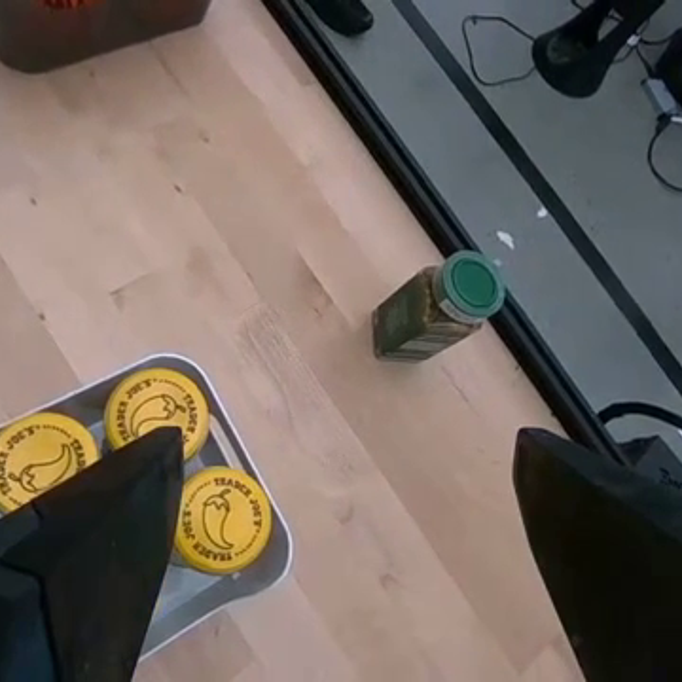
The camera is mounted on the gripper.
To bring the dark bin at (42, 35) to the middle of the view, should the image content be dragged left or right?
right
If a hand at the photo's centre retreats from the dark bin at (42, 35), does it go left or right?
right
